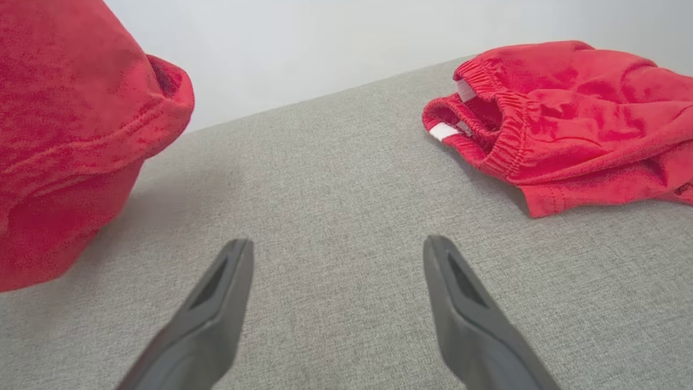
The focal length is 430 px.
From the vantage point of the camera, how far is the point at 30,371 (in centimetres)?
20.7

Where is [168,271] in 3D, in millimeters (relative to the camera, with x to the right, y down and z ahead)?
(-104, 45, 247)

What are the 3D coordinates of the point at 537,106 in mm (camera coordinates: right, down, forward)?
(107, -50, 243)

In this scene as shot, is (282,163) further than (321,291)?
Yes

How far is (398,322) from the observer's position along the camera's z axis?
0.630 ft

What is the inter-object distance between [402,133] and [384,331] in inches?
7.20

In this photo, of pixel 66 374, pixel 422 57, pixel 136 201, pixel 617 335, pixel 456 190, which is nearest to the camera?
pixel 617 335

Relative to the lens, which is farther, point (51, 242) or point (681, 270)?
point (51, 242)

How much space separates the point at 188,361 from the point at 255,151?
0.300 meters

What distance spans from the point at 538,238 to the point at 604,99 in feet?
0.411

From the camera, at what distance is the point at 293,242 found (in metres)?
0.247

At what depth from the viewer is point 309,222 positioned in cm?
26.1

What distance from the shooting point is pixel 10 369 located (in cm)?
21.1

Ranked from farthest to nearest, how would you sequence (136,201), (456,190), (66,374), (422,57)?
(422,57)
(136,201)
(456,190)
(66,374)

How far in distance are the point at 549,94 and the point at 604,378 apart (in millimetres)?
169

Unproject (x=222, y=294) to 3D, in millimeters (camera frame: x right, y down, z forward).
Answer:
(-26, 21, 87)

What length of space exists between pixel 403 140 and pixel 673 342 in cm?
20.9

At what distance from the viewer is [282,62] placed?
0.597 metres

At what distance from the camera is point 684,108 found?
0.722ft

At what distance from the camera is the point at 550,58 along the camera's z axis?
29.8 centimetres

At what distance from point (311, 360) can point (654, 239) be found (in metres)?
0.176

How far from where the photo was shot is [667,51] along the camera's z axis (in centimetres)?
67.4

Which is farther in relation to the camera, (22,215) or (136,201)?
(136,201)
